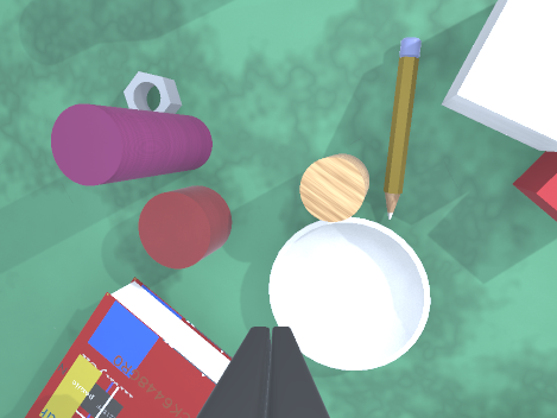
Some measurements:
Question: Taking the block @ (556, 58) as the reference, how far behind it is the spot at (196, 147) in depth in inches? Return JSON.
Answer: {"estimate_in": 3.1}

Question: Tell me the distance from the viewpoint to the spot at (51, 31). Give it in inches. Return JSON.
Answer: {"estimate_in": 10.4}

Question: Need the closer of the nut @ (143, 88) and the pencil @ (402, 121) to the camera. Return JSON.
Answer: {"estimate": "pencil"}

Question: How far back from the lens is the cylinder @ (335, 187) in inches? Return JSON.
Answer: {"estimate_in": 7.5}

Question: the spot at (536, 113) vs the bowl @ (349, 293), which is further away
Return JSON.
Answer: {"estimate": "bowl @ (349, 293)"}

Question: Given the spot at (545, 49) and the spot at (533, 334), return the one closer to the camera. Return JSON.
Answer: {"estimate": "spot at (545, 49)"}

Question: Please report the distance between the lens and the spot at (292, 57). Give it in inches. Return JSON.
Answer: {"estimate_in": 9.0}

